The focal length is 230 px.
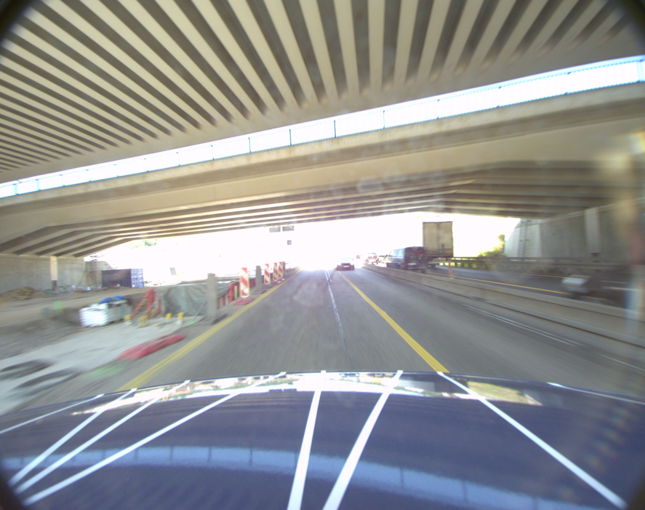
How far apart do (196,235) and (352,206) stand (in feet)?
61.9

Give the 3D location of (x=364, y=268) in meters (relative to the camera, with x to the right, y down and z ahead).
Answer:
(4.16, 1.16, 23.34)

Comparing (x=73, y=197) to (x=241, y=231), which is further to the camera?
(x=241, y=231)

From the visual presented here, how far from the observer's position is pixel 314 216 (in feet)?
64.4

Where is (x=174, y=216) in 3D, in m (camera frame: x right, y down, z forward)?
(-11.25, -3.13, 17.07)

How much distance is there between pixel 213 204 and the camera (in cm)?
1383

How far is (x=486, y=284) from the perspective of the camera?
33.8 feet

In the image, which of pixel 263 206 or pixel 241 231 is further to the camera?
pixel 241 231

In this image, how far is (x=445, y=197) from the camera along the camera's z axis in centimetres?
1579

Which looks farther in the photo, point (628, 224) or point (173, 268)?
point (173, 268)

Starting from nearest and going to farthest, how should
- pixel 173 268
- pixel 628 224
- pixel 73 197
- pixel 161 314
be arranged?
pixel 161 314 < pixel 628 224 < pixel 73 197 < pixel 173 268

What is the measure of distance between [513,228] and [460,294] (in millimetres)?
19098

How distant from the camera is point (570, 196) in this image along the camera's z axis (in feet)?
42.3

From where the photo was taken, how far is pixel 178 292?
33.5 feet

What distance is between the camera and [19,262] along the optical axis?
2277cm

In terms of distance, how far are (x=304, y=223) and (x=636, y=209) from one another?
69.4 ft

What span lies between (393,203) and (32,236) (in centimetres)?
3202

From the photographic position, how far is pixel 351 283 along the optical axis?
41.8 feet

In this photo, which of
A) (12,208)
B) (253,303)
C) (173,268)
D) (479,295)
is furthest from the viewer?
(173,268)

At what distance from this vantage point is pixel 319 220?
21482mm

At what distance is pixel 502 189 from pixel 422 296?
10.4 meters

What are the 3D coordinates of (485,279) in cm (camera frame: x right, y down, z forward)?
(855, 116, 1196)

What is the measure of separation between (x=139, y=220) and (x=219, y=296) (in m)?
13.6
